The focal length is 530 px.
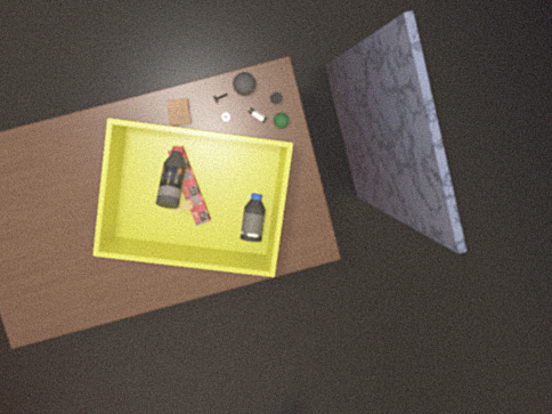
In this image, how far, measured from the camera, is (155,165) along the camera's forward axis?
1.305 metres

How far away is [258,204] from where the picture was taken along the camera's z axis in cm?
129.3

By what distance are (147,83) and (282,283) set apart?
0.979 meters

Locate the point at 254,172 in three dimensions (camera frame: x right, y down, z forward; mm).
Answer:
(-53, -86, 1328)

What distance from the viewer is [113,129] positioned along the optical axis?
114.3 centimetres

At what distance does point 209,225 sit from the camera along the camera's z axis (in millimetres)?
1338

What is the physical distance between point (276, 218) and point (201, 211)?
20.0cm

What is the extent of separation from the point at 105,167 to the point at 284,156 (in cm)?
39.4

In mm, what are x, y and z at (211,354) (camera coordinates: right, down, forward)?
(-271, 616, 2252)

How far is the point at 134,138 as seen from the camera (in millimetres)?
1291

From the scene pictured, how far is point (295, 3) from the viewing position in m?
2.067

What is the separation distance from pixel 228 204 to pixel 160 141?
0.230 meters

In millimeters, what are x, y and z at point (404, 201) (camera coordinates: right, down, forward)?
(370, -17, 1545)

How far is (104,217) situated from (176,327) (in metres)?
1.155

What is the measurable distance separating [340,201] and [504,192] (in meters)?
0.695

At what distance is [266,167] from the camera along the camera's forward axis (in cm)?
132.8

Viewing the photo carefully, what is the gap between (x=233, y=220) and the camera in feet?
4.400

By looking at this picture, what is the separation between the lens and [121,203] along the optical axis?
1312 millimetres
